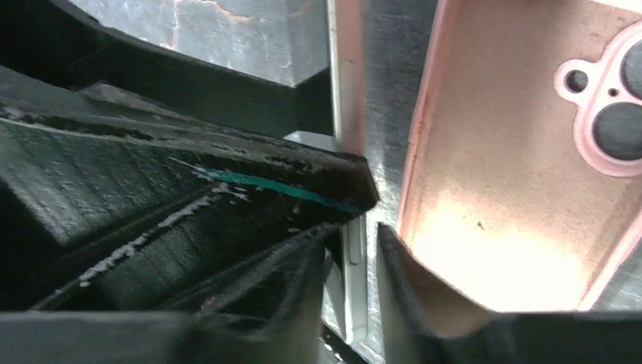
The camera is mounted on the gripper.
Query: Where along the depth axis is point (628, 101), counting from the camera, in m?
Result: Somewhere near 0.107m.
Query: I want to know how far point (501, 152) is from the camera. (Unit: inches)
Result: Approximately 5.6in.
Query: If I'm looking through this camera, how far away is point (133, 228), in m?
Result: 0.094m, roughly.
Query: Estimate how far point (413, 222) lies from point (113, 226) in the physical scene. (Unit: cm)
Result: Roughly 12.6cm.
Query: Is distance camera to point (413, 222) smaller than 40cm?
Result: Yes.
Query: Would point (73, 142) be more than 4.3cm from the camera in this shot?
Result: Yes.
